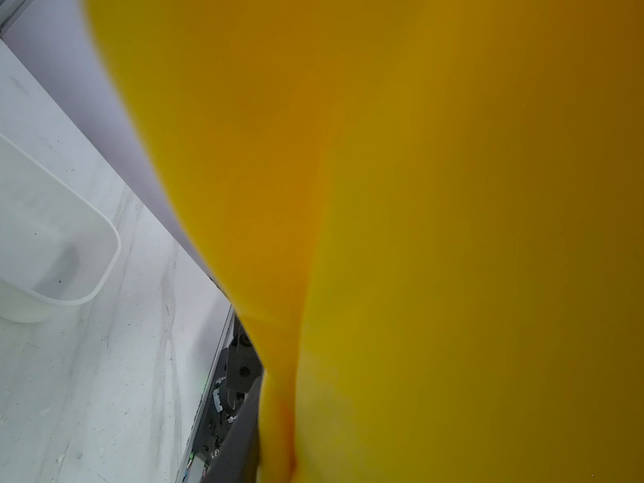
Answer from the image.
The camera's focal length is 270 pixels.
1. How long is a straight line from the fingertips to the white tray at column 21, row 248, in millimeters?
438 millimetres.
